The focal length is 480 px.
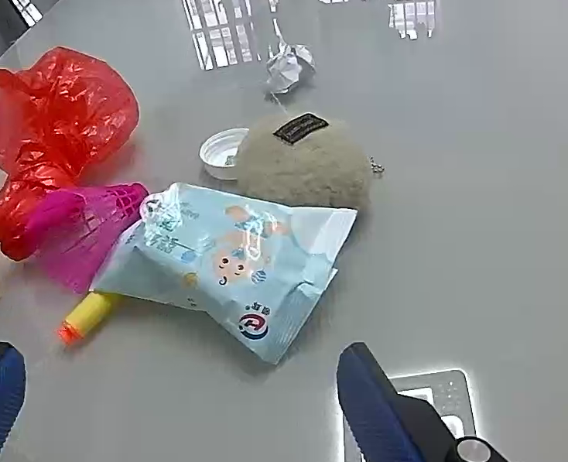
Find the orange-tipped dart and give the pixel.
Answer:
(87, 316)

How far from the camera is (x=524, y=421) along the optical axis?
15.6cm

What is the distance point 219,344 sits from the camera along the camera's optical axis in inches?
7.80

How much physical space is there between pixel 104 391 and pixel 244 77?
27.8 centimetres

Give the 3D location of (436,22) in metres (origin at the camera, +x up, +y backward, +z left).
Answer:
(0.200, -0.420, -0.158)

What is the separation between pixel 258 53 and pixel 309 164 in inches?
9.38

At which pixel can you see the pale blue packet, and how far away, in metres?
[233,268], 0.185 metres

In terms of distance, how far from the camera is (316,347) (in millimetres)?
192

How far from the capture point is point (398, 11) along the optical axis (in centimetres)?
45.1

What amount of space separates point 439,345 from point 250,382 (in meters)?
0.079

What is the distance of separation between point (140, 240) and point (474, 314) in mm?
148

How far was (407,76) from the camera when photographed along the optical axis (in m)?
0.345

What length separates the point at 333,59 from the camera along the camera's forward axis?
14.94 inches

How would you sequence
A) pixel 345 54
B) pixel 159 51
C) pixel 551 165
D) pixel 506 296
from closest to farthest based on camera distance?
1. pixel 506 296
2. pixel 551 165
3. pixel 345 54
4. pixel 159 51

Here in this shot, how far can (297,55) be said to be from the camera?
0.335 metres

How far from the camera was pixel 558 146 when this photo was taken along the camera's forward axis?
0.266m

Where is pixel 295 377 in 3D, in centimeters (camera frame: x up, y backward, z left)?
(-5.8, -18.3, -0.6)

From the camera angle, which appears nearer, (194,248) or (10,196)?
(194,248)

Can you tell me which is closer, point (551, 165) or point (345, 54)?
point (551, 165)
